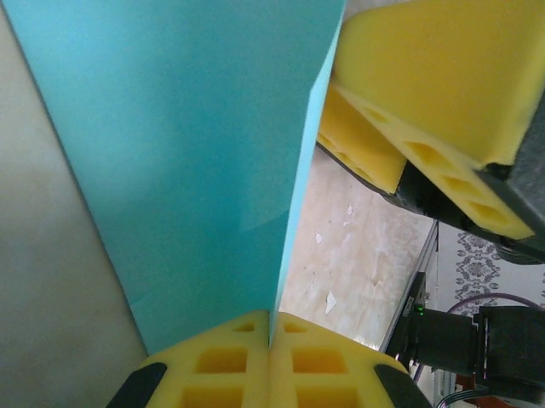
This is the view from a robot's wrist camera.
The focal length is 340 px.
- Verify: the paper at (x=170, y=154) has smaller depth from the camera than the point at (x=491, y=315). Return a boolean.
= True
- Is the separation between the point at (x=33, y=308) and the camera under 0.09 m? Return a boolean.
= True
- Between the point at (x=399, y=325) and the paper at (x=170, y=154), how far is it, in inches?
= 13.7
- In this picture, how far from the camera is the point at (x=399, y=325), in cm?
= 34.6
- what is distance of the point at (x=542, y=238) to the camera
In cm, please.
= 7.0
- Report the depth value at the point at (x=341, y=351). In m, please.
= 0.070
